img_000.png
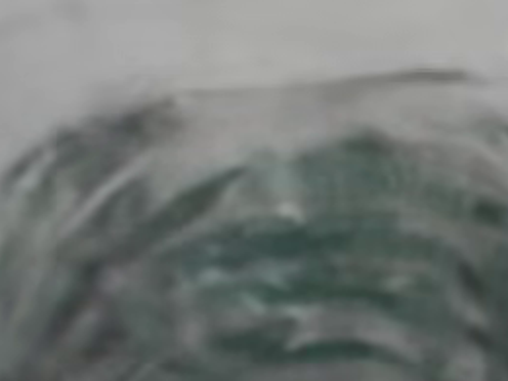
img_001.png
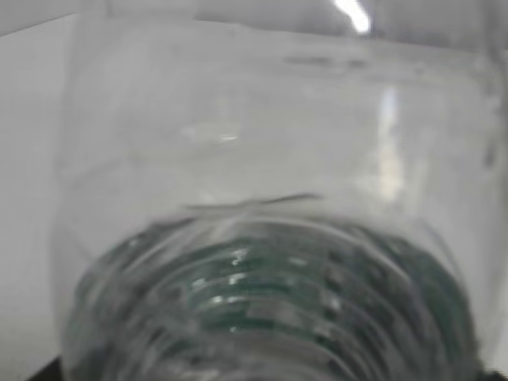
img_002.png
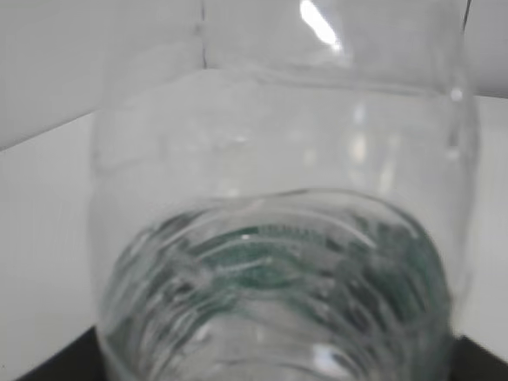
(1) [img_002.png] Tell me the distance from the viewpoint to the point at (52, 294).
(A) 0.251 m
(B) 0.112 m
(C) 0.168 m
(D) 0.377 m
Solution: A
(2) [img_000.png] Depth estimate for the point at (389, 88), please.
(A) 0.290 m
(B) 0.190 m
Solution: A
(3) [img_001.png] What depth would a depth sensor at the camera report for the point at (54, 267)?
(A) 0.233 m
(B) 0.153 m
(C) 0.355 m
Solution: A
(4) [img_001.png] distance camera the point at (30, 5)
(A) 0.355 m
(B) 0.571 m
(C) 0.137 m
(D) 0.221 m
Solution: B
